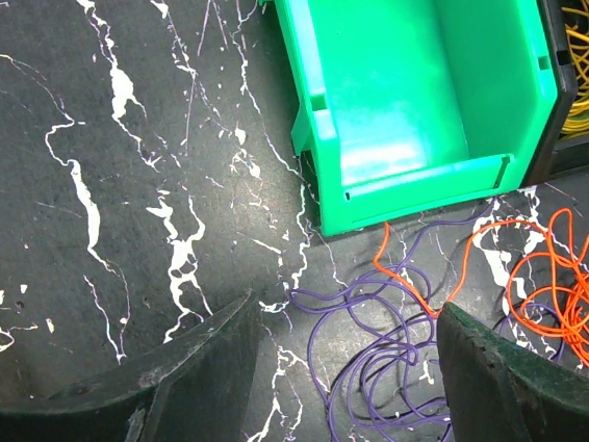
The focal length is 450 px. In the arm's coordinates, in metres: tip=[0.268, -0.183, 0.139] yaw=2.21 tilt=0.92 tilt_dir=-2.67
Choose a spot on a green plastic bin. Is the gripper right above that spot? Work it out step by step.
Green plastic bin: pixel (426, 80)
Going straight down, the gripper lands at: (302, 288)
Offset right in the picture ≈ 0.076 m
Offset up in the picture ≈ 0.131 m
Picture right, in the arm's axes = (cos(yaw), sin(yaw)) = (cos(2.21), sin(2.21)) = (-0.597, 0.803)
Picture up, in the arm's axes = (-sin(yaw), cos(yaw)) = (-0.803, -0.597)
Move = offset right · picture right + offset up · picture up = 0.076 · (-0.597, 0.803) + 0.131 · (-0.803, -0.597) = (-0.151, -0.017) m
Goal = tip + move = (0.268, -0.183) + (-0.151, -0.017) = (0.117, -0.200) m
Length of the move = √((-0.151)² + (-0.017)²) = 0.152 m
Lined up (within 0.02 m)? 0.152 ≥ 0.02, so no
